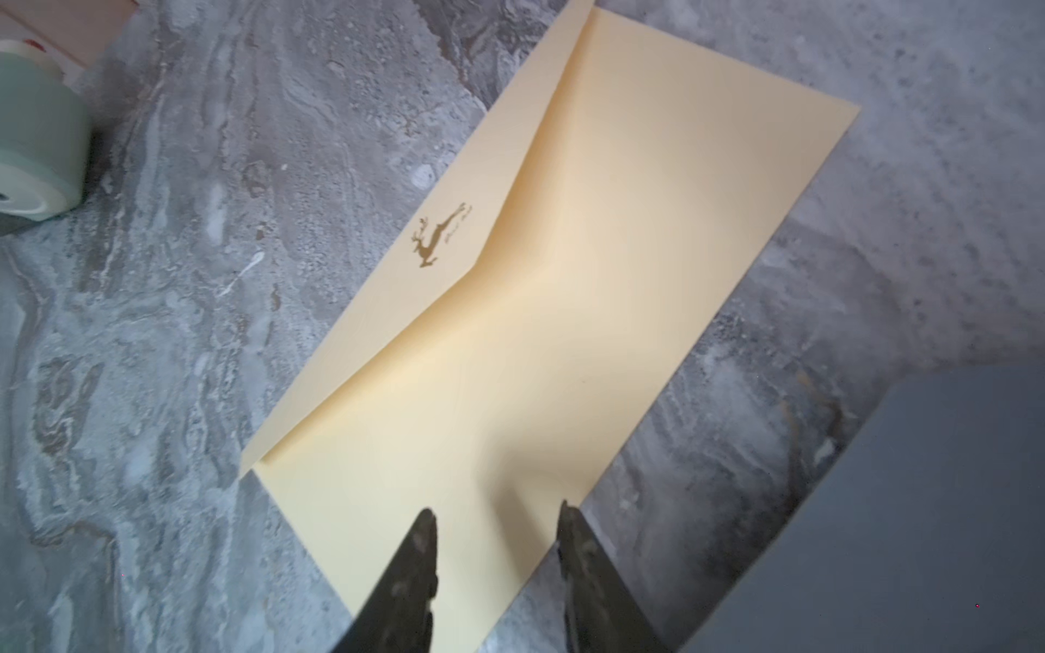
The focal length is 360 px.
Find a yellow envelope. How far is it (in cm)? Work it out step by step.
Position in the image: (480, 382)
Edges: (333, 587), (714, 52)
Size in the image = √((714 - 333)² + (587 - 52)²) = 657 px
Physical size ≈ 21.8 cm
Depth = focal length × physical size / size in the image = 360 × 21.8 / 657 = 11.9 cm
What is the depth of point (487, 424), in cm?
12.1
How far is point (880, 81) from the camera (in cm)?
11.3
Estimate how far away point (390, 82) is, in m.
0.168
